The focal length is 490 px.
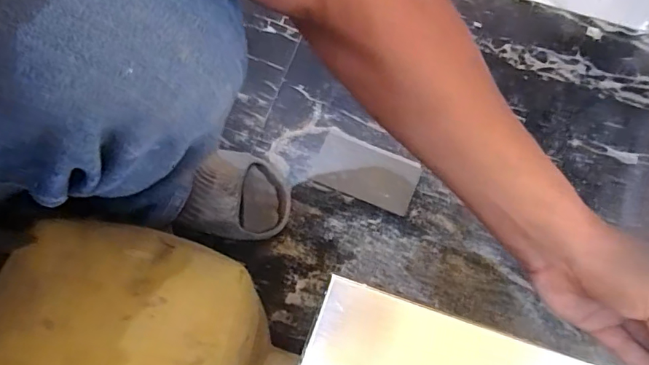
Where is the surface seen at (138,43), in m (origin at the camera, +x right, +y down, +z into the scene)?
(-0.079, -0.060, 0.218)

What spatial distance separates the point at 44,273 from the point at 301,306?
303 millimetres

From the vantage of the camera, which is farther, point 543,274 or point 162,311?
point 162,311

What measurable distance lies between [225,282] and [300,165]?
0.28 m

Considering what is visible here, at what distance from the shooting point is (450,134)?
1.066ft

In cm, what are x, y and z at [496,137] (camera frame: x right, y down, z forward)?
(11.5, -3.0, 31.6)

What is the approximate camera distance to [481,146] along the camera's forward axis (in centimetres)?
32.0

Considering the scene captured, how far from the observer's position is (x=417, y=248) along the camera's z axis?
0.63 meters

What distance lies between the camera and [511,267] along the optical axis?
614 millimetres

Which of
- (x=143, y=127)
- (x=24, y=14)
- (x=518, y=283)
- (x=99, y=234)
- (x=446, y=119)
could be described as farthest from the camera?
(x=518, y=283)

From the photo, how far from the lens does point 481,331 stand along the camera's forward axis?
0.33 meters

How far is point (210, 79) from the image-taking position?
252 millimetres

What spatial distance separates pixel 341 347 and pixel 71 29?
0.810 ft

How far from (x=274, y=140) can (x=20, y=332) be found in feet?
1.25

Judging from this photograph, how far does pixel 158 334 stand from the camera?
0.38 metres

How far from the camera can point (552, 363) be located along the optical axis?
321 millimetres

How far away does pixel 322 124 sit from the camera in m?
0.69

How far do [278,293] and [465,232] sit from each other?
0.835 ft

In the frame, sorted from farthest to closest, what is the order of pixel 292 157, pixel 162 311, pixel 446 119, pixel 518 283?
pixel 292 157 > pixel 518 283 > pixel 162 311 > pixel 446 119

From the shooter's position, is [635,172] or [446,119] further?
[635,172]

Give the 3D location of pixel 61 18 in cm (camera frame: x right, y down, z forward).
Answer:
(-10.3, -6.5, 20.1)

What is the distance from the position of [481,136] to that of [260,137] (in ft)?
1.38
